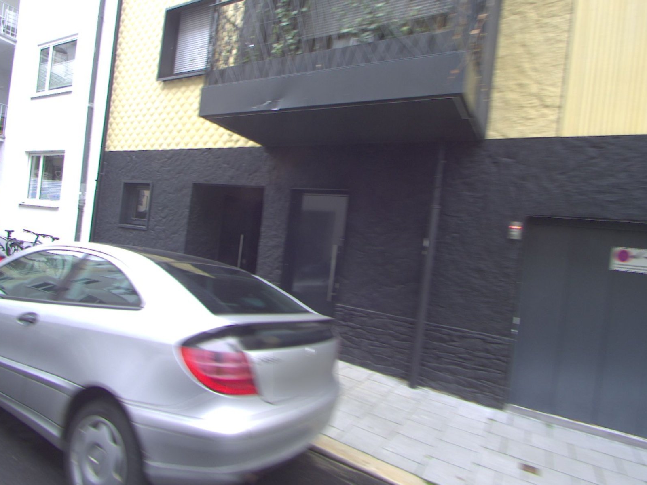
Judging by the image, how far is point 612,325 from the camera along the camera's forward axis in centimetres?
460

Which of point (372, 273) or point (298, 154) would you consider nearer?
point (372, 273)

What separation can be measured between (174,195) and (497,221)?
18.0 ft

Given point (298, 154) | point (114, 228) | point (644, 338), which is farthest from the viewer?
point (114, 228)

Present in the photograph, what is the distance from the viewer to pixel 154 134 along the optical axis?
7797 millimetres

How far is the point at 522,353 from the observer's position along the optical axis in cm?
485

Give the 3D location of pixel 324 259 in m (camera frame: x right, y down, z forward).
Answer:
(0.01, 0.25, 6.02)

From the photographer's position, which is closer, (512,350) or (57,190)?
(512,350)

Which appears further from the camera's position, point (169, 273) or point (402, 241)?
point (402, 241)

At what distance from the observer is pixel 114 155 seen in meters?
8.31

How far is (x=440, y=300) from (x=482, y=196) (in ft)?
4.30

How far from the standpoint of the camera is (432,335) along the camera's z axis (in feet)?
16.3

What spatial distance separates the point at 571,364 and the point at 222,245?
6.22 m

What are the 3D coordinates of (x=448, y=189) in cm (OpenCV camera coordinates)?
(155, -63, 508)

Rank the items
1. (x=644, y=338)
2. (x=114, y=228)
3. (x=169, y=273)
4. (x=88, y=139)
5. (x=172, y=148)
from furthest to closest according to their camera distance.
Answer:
(x=88, y=139)
(x=114, y=228)
(x=172, y=148)
(x=644, y=338)
(x=169, y=273)

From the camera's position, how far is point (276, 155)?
636 cm

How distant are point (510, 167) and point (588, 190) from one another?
81cm

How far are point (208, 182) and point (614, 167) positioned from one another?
5.75 m

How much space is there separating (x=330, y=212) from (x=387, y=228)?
102cm

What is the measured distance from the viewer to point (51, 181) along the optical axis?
9.76m

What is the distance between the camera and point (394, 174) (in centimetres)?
542

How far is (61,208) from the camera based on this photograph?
9186mm

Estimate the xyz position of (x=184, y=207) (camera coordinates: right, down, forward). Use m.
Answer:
(-2.59, -0.63, 7.27)
